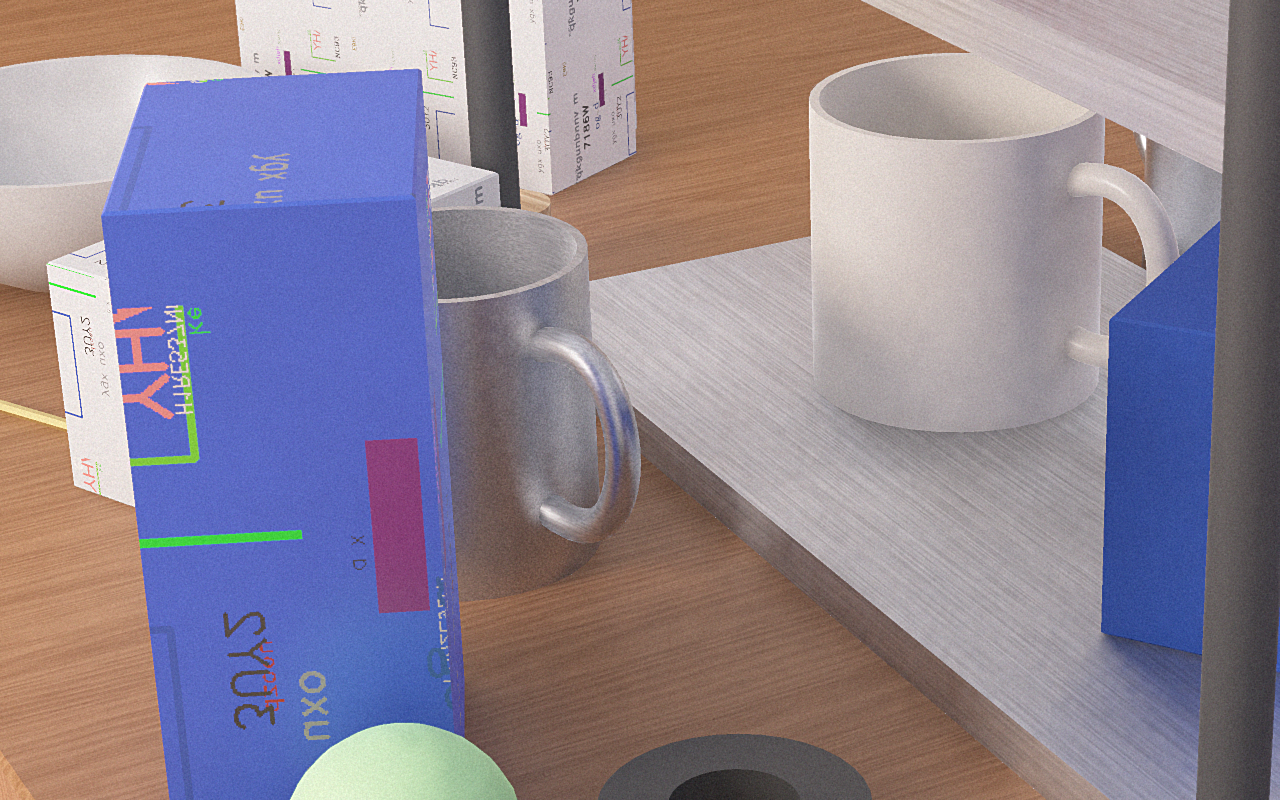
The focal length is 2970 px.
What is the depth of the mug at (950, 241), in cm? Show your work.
Actual size ≈ 11.5 cm
Endpoints: (811, 244), (1175, 238)
Size in pixels = √((1175 - 811)² + (244 - 238)²) = 364 px
Distance from the camera = focal length · actual size / size in pixels = 2970 · 11.5 / 364 = 93.8 cm
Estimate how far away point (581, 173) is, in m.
1.19
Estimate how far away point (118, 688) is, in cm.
82.0
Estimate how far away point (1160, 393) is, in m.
0.76
